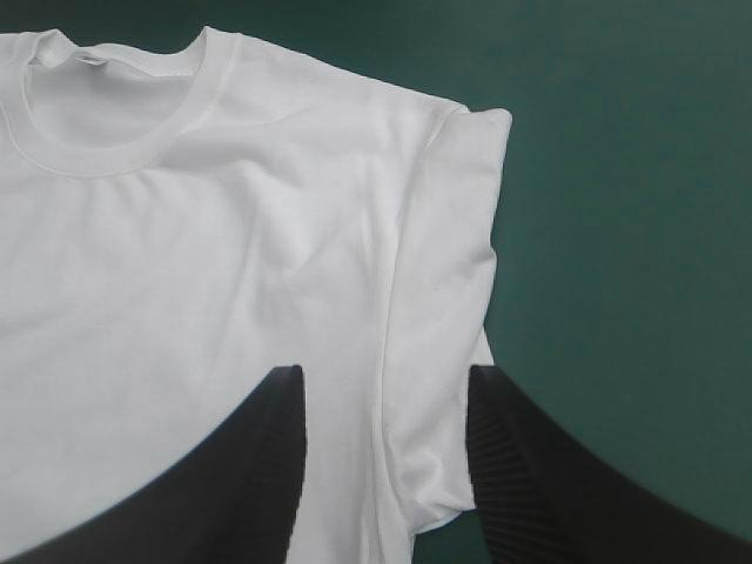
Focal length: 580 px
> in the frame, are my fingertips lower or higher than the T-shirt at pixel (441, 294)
lower
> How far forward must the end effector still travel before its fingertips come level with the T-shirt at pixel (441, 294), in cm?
17.2
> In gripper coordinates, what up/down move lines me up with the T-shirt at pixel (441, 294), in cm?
down: 5.3
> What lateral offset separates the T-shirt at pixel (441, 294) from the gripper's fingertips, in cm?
right: 3.3
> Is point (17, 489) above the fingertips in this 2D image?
no
